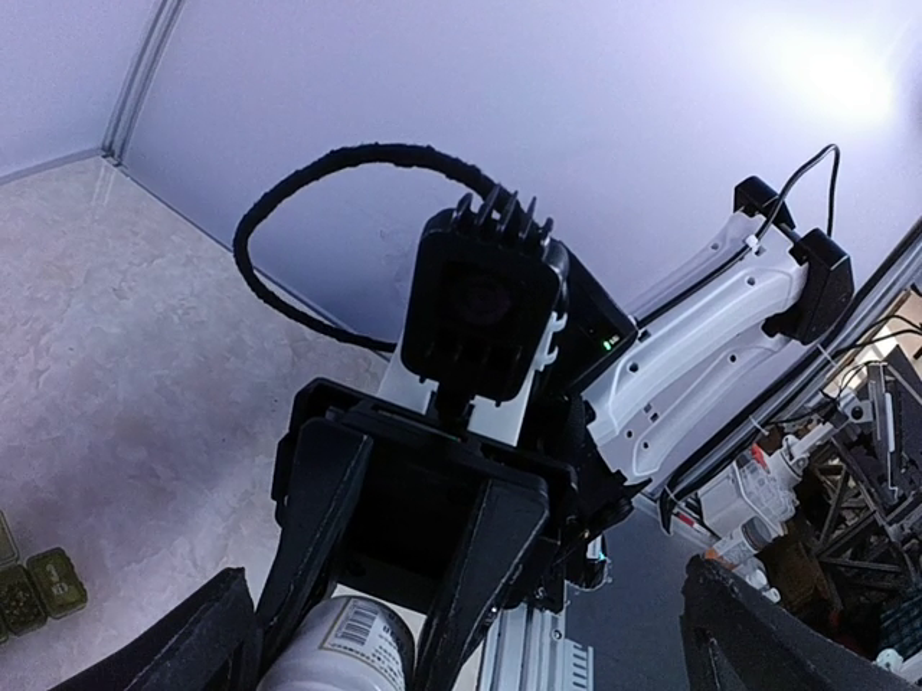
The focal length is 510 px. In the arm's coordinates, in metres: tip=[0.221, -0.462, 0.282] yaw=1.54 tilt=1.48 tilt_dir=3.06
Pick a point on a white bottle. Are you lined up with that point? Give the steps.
White bottle: at (353, 644)
Spot straight below the gripper: (411, 638)
Gap right in the picture ≈ -0.015 m
Gap up in the picture ≈ -0.006 m
Picture right, in the arm's axes = (cos(yaw), sin(yaw)) = (cos(1.54), sin(1.54)) = (0.031, 1.000)
Picture up, in the arm's axes = (-sin(yaw), cos(yaw)) = (-1.000, 0.031)
Move = gap right × picture right + gap up × picture up = -0.015 × (0.031, 1.000) + (-0.006) × (-1.000, 0.031) = (0.006, -0.015) m
New position = tip + move = (0.221, -0.462) + (0.006, -0.015) = (0.227, -0.477) m
Length of the move = √(0.006² + (-0.015)²) = 0.016 m
Lined up (within 0.02 m)? 0.016 < 0.02, so yes
